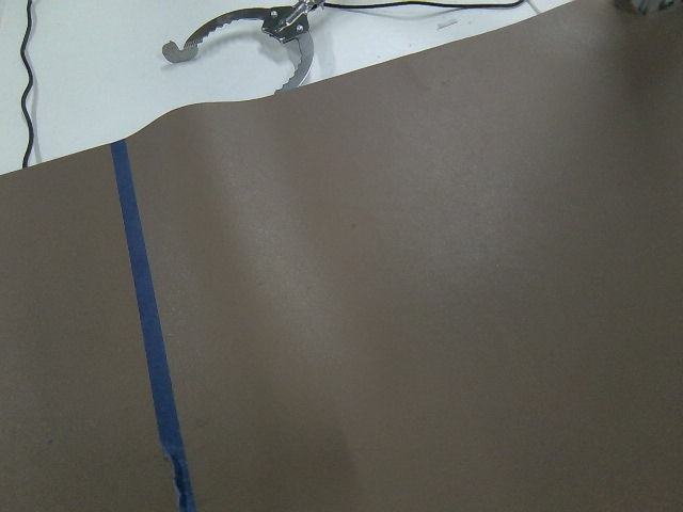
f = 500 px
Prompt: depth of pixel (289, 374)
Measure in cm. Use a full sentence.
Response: In camera coordinates, pixel (289, 374) has a depth of 24.8cm.

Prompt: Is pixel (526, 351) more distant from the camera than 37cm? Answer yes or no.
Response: no

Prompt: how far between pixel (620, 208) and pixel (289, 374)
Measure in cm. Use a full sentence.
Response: The 3D distance between pixel (620, 208) and pixel (289, 374) comes to 20.7cm.

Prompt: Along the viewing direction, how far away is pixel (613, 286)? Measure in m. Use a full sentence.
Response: Seen from the camera, pixel (613, 286) lies at a depth of 0.261m.

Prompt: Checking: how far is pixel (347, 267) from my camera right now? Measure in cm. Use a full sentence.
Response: The distance between the lens and pixel (347, 267) is 27.4cm.

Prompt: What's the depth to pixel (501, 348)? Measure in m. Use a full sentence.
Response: The camera is separated from pixel (501, 348) by 0.249m.

